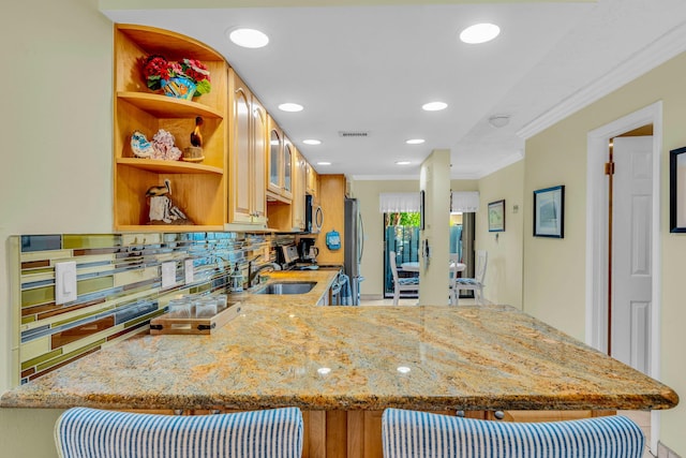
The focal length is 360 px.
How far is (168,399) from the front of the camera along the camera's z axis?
0.85m

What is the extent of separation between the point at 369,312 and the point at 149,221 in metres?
1.03

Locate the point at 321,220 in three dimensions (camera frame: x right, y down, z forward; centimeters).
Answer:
(-28, -11, 453)

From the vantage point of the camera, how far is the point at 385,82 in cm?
179

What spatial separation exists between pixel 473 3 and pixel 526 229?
280 cm

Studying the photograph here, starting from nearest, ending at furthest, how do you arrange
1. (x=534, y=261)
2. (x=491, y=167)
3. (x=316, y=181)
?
(x=534, y=261), (x=316, y=181), (x=491, y=167)

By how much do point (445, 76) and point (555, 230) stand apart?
1.93 m

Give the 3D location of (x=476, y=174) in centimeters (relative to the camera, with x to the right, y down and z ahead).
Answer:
(237, -97, 635)

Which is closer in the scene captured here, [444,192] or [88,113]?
[88,113]

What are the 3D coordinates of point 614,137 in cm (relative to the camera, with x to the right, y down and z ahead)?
(190, -64, 251)

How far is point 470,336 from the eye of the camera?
1333mm

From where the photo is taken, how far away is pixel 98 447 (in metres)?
0.64

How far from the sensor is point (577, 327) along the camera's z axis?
8.91 feet

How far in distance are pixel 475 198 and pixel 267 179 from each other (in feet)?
16.6

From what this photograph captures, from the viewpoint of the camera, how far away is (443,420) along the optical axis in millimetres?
638

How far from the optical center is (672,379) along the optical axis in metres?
1.86

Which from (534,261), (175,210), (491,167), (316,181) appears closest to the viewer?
(175,210)

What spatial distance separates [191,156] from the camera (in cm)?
147

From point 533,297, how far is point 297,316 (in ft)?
8.74

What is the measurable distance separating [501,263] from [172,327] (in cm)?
511

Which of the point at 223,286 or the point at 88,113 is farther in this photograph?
the point at 223,286

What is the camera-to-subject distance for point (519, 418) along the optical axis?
0.94m
